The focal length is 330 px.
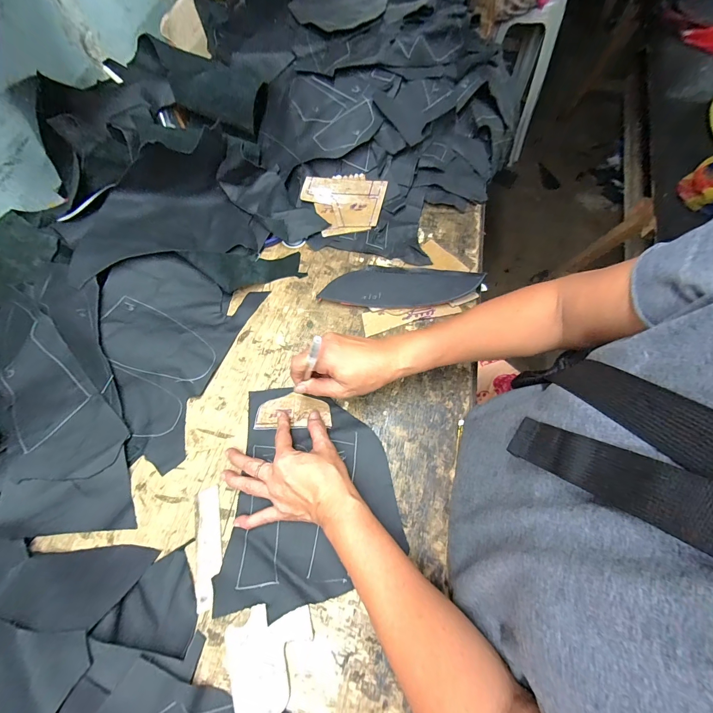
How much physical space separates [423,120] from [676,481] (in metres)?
0.546

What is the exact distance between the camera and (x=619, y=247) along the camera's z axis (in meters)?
0.959

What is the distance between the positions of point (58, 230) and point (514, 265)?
5.032ft

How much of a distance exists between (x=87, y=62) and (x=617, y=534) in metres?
0.833

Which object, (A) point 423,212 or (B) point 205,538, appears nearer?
(B) point 205,538

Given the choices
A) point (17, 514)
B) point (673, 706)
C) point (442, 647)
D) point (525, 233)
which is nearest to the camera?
point (673, 706)

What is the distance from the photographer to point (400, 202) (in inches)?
20.36

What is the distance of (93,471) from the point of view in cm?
35.9

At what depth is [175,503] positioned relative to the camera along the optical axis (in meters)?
0.364

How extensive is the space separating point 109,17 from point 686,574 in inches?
35.96

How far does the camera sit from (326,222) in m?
0.503

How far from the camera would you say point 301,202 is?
510mm

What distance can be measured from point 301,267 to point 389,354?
0.232 metres

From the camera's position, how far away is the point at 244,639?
31.2 cm

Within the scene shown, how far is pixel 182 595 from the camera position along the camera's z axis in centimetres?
32.9

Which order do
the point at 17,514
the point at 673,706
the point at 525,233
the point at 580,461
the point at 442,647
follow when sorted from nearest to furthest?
the point at 673,706 → the point at 580,461 → the point at 442,647 → the point at 17,514 → the point at 525,233

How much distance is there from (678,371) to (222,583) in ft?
1.366

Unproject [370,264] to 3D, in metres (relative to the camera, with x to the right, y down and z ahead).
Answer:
(0.020, -0.138, 0.489)

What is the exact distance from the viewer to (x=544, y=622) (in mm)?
189

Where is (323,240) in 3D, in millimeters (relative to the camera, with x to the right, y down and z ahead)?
(-51, -178, 502)

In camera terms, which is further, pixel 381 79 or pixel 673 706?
pixel 381 79

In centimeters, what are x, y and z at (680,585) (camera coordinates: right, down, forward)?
(14.2, 10.1, 14.4)

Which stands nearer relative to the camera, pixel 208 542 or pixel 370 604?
pixel 370 604
